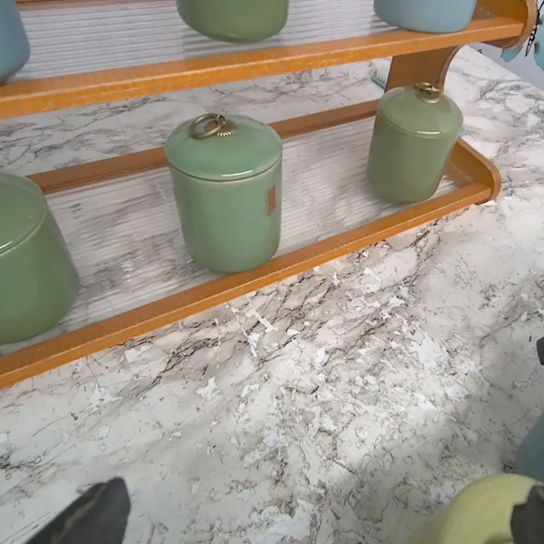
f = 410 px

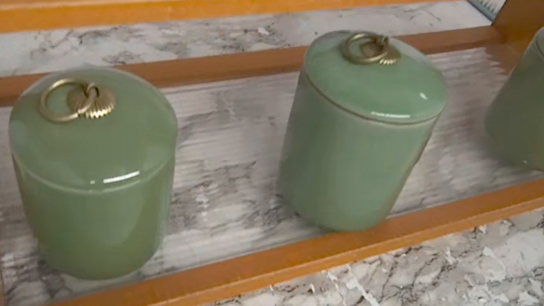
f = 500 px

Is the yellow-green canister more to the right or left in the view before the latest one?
Right.

